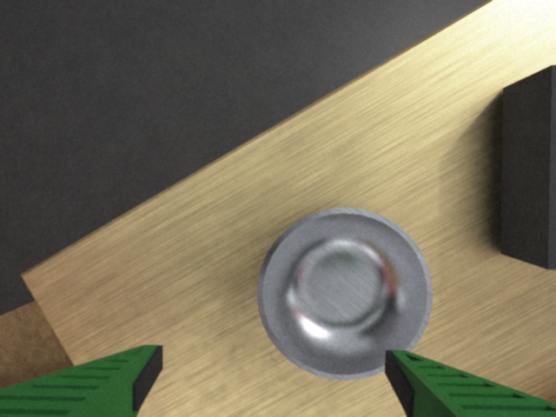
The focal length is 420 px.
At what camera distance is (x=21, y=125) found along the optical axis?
90.1 cm

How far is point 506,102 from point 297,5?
72.7 centimetres

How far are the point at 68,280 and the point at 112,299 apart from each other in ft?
0.097

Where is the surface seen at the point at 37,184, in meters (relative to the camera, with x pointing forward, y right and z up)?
(0.906, -0.517, 0.051)

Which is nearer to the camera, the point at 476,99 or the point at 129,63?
the point at 476,99

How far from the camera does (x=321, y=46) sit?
0.863 meters

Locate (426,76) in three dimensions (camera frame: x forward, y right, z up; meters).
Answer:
(0.239, 0.085, 0.075)

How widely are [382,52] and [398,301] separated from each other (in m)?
0.738

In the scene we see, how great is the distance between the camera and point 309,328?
24.2 centimetres

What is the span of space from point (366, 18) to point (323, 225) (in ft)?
2.479

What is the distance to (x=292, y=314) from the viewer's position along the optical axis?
0.241 metres

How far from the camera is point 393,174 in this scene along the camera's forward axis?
24.3 cm

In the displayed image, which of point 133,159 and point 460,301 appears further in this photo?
point 133,159

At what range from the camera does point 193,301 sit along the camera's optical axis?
0.252m

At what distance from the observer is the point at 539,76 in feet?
0.660

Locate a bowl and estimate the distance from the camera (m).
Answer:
(344,293), 0.244 m

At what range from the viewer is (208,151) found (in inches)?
34.86
